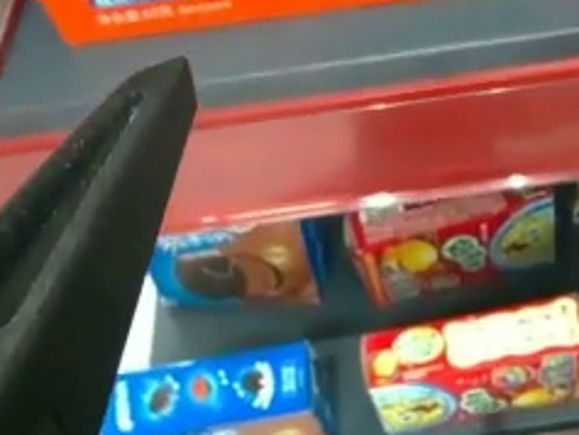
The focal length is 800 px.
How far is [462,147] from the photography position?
233 millimetres

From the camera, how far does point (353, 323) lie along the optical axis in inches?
23.52

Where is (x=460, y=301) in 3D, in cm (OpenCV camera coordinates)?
(12.8, 6.2, 59.0)

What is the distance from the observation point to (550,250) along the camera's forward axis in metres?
0.568

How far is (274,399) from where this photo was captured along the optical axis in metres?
0.523

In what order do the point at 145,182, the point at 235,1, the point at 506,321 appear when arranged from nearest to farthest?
the point at 145,182
the point at 235,1
the point at 506,321

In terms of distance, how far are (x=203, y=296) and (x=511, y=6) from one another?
0.429m

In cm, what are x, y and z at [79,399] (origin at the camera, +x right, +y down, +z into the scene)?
(-2.2, 2.0, 9.7)

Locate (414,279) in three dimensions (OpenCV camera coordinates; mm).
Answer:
(93, 45, 585)

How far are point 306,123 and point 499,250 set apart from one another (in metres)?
0.368

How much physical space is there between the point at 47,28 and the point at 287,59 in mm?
80

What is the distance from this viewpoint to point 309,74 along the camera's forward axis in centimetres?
23.2

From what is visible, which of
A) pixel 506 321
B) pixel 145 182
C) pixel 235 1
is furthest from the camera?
pixel 506 321

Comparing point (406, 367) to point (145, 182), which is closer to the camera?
point (145, 182)

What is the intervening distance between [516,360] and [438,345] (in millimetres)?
50

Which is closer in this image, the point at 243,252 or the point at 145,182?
the point at 145,182

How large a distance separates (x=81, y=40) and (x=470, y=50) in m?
0.118

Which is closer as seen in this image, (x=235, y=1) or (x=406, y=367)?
(x=235, y=1)

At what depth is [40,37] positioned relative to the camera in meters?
0.262

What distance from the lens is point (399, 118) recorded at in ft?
0.752

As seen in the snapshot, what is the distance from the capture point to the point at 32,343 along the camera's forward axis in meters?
0.088

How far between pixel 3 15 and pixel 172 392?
0.328 meters

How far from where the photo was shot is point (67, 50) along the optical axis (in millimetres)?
256
